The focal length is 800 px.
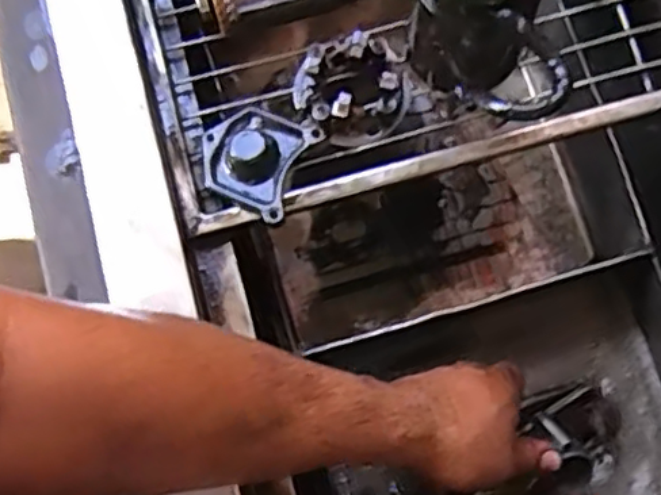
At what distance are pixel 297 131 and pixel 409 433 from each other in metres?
0.20

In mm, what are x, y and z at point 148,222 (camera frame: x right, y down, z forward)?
(-214, -29, 944)

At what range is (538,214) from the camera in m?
0.68

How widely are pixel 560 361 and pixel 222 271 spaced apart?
0.28 metres

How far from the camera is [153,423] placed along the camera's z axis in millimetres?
351

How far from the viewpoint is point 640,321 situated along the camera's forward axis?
0.61 meters

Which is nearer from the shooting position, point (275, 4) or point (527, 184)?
point (275, 4)

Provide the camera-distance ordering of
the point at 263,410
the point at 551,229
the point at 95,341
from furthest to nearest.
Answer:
the point at 551,229, the point at 263,410, the point at 95,341

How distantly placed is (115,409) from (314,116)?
0.23 m

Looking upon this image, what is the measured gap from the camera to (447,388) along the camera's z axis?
49.1cm

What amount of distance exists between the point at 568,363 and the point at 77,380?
41.4cm

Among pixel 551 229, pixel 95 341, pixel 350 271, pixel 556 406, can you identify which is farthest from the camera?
pixel 350 271

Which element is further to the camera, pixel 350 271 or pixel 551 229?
pixel 350 271

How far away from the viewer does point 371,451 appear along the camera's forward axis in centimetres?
44.3

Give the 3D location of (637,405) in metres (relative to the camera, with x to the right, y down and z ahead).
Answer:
(0.234, 0.121, 0.615)

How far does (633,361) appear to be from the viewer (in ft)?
2.03

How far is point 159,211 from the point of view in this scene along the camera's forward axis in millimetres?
945

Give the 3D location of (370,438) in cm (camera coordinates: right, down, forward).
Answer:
(2.2, 10.4, 43.6)

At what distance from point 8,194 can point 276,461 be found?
47.06 inches

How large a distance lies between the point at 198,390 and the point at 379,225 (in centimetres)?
51.2

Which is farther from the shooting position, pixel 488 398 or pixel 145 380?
pixel 488 398

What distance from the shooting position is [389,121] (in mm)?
507

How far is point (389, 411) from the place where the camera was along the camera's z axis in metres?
0.44
